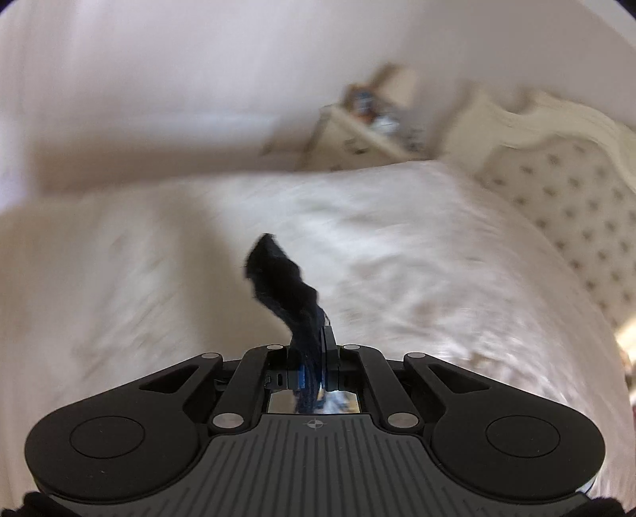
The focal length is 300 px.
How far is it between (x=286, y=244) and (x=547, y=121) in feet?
4.996

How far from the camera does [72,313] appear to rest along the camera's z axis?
0.196 metres

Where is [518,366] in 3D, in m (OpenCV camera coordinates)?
(0.448, 0.217, 0.507)

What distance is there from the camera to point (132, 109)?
0.733 metres

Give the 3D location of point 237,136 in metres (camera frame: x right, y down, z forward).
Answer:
(-0.335, -0.566, 1.165)

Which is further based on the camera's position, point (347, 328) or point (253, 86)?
point (253, 86)

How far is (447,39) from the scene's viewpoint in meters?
1.168

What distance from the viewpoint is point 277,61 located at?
971 millimetres

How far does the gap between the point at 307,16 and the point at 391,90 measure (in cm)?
65.6

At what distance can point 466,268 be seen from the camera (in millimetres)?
658

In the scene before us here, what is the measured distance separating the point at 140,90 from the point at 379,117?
1.151 meters

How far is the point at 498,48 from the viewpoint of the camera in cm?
102.3

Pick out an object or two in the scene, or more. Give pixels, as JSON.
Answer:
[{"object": "tufted headboard", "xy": [564, 191]}]

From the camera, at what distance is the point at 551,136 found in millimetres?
1012

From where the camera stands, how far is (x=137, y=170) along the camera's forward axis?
3.055 feet

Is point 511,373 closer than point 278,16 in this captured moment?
Yes

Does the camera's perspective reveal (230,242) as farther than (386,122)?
No

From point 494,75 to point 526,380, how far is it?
1.503 meters
